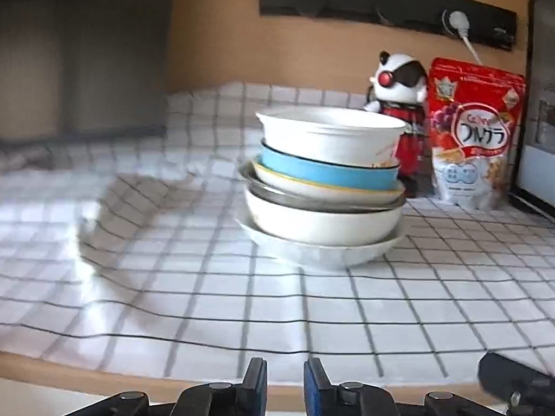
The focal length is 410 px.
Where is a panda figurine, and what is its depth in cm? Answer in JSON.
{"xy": [396, 91], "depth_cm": 58.1}
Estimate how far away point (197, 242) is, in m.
0.458
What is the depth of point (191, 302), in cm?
34.4
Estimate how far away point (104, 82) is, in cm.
57.4
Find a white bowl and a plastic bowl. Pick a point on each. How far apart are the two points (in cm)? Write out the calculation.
White bowl: at (333, 135), depth ≈ 33.6 cm
Plastic bowl: at (330, 194), depth ≈ 35.6 cm
Difference across the image ≈ 4.9 cm
Depth difference = 35.6 − 33.6 = 2.0 cm
Straight-line distance = √(difference across the image² + depth difference²) = √(4.9² + 2.0²) = 5.3 cm
